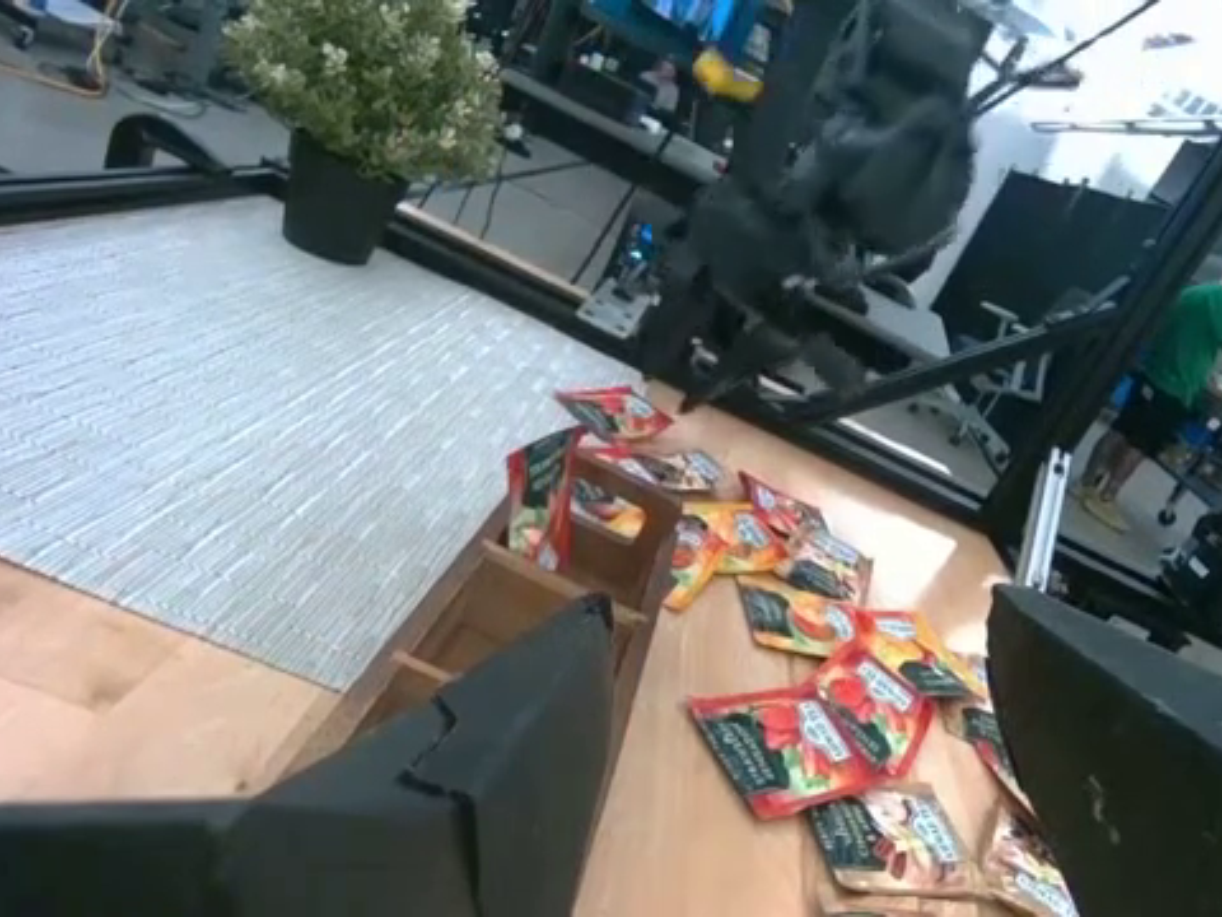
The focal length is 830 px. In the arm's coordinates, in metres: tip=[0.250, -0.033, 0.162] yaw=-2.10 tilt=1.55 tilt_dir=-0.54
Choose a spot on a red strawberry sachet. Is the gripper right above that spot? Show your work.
Red strawberry sachet: at (879, 709)
Spot straight below the gripper: below the image
Offset right in the image ≈ 0.158 m
Offset up in the image ≈ 0.256 m
Image right, in the arm's axes = (cos(yaw), sin(yaw)) = (cos(-2.10), sin(-2.10)) = (-0.505, -0.863)
Image up, in the arm's axes = (-sin(yaw), cos(yaw)) = (0.863, -0.505)
Move = offset right * image right + offset up * image up = 0.158 * (-0.505, -0.863) + 0.256 * (0.863, -0.505) = (0.141, -0.266) m
Goal = tip + move = (0.250, -0.033) + (0.141, -0.266) = (0.391, -0.299) m
Distance to move = sqrt(0.141^2 + (-0.266)^2) = 0.301 m
Lined up (within 0.02 m)? 0.301 >= 0.02, so no
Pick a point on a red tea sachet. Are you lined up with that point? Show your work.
Red tea sachet: at (782, 750)
Spot straight below the gripper: below the image
Offset right in the image ≈ 0.099 m
Offset up in the image ≈ 0.198 m
Image right, in the arm's axes = (cos(yaw), sin(yaw)) = (cos(-2.10), sin(-2.10)) = (-0.505, -0.863)
Image up, in the arm's axes = (-sin(yaw), cos(yaw)) = (0.863, -0.505)
Move = offset right * image right + offset up * image up = 0.099 * (-0.505, -0.863) + 0.198 * (0.863, -0.505) = (0.121, -0.185) m
Goal = tip + move = (0.250, -0.033) + (0.121, -0.185) = (0.371, -0.218) m
Distance to move = sqrt(0.121^2 + (-0.185)^2) = 0.221 m
Lined up (within 0.02 m)? 0.221 >= 0.02, so no
